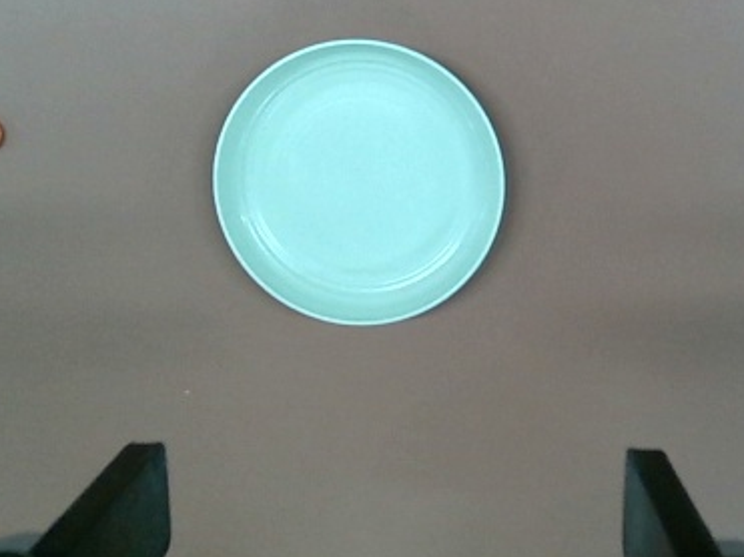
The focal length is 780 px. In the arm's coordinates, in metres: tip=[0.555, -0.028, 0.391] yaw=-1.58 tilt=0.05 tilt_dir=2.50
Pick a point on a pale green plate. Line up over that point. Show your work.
Pale green plate: at (361, 181)
Where the gripper would land: (449, 183)
Offset right in the image ~ -0.061 m
Offset up in the image ~ 0.001 m
Image right, in the arm's axes = (cos(yaw), sin(yaw)) = (cos(-1.58), sin(-1.58)) = (-0.009, -1.000)
Image up, in the arm's axes = (-sin(yaw), cos(yaw)) = (1.000, -0.009)
Move = offset right * image right + offset up * image up = -0.061 * (-0.009, -1.000) + 0.001 * (1.000, -0.009) = (0.002, 0.061) m
New position = tip + move = (0.555, -0.028) + (0.002, 0.061) = (0.557, 0.033) m
Distance to move = sqrt(0.002**2 + 0.061**2) = 0.061 m
Already lined up (within 0.02 m)? 0.061 >= 0.02, so no
